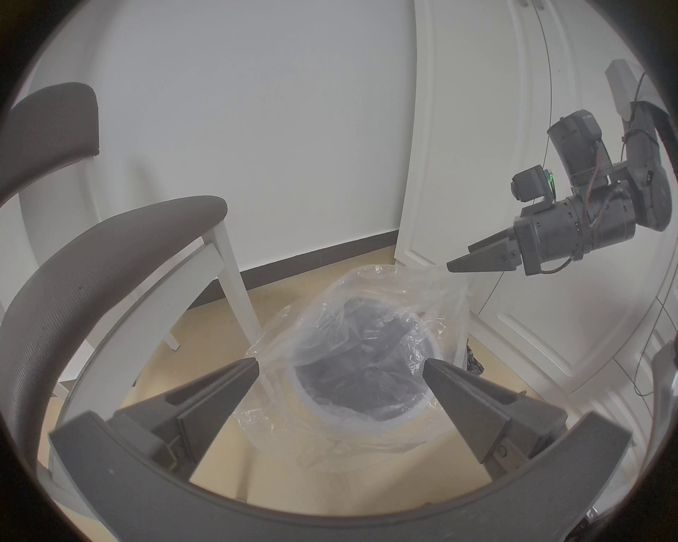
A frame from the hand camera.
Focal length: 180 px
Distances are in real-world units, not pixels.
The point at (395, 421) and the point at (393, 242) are nine hundred fifty-seven millimetres apart.
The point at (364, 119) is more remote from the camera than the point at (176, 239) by four hundred fifty-eight millimetres.
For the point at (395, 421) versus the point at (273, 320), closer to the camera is the point at (395, 421).
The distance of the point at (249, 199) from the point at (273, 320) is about four hundred six millimetres.
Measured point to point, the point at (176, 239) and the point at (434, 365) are two hundred seven millimetres apart.
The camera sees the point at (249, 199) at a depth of five hundred forty-seven millimetres.
